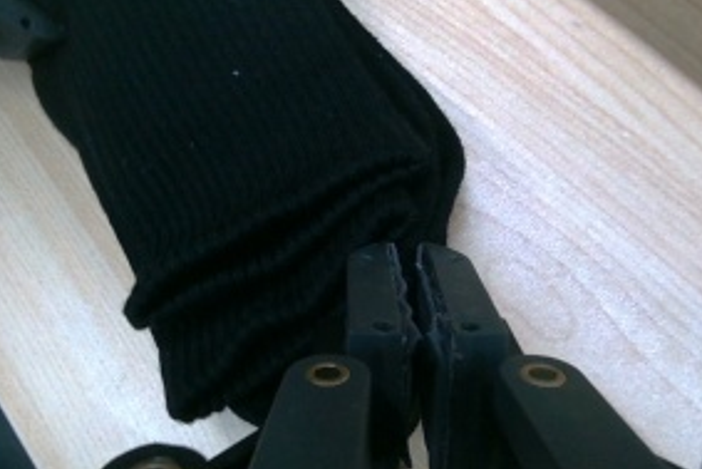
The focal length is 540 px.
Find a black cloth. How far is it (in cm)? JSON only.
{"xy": [256, 130], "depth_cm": 12.1}
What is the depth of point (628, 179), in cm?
13.0
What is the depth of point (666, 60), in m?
0.132
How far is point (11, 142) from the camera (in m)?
0.173
